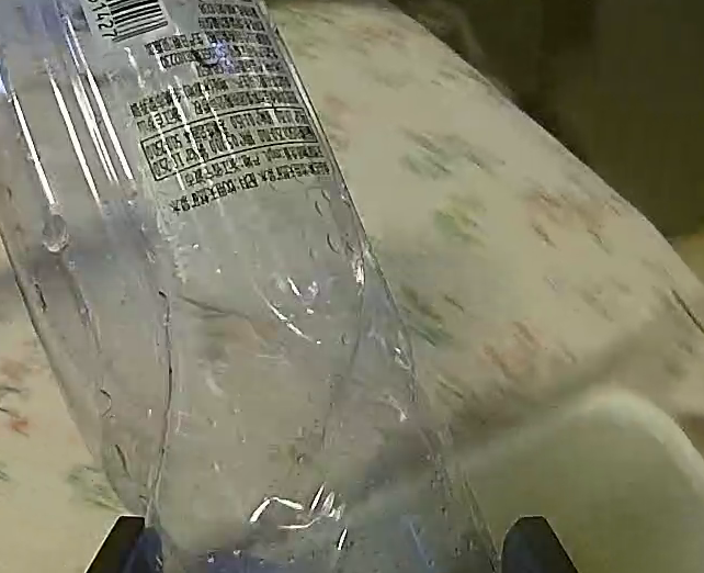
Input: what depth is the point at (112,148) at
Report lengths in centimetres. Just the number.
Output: 9.3
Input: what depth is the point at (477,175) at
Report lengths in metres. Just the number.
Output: 0.332
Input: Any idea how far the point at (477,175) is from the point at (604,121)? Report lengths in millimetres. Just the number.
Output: 252
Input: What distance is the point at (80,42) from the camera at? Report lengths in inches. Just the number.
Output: 3.6
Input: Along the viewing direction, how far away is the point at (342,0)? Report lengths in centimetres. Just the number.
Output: 48.6
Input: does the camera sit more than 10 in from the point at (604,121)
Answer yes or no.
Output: yes
